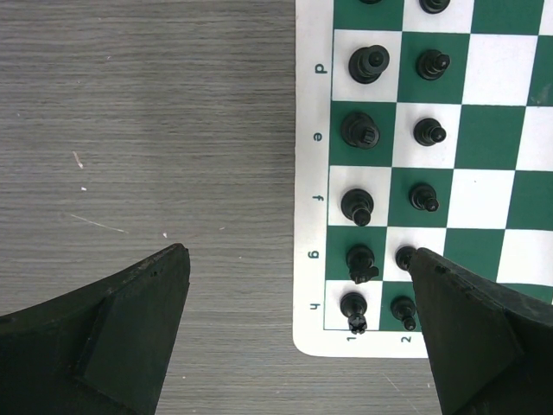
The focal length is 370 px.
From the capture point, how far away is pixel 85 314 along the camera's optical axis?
84 millimetres

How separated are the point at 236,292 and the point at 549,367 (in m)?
0.204

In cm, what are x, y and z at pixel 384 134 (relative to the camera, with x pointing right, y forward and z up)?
(6.3, 21.2, 4.2)

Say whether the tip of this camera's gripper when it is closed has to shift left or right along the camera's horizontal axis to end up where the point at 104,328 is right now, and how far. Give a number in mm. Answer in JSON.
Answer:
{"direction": "left", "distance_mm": 49}

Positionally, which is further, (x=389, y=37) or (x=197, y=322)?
(x=197, y=322)

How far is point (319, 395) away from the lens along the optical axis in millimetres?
266

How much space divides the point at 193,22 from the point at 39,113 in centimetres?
10.6

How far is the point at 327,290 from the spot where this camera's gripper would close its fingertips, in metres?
0.102

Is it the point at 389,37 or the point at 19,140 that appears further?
the point at 19,140

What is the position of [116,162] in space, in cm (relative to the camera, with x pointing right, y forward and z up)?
(-9.5, 23.1, 2.7)

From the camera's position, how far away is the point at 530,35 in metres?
0.190

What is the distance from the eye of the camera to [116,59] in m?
0.214

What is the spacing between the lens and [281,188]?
0.743 ft

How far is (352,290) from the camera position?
0.240 meters

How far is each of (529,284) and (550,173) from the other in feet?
0.239

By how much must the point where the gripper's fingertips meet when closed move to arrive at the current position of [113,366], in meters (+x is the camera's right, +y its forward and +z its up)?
(-0.049, -0.055, -0.020)

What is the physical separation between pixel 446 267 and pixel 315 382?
188mm

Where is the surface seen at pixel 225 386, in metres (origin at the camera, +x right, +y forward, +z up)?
(-0.037, 0.271, -0.129)

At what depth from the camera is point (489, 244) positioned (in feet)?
0.734

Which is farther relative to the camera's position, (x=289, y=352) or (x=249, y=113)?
(x=289, y=352)

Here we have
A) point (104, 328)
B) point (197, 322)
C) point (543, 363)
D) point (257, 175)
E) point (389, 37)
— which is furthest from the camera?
point (197, 322)

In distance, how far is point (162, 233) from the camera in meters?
0.241

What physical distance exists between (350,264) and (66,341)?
0.569 feet

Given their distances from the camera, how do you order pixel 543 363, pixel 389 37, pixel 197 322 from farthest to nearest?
pixel 197 322
pixel 389 37
pixel 543 363

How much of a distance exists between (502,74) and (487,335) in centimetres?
17.3

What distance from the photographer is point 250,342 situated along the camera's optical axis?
0.848ft

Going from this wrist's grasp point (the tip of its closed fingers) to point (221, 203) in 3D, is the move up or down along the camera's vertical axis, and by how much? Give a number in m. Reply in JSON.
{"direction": "up", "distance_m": 0.021}
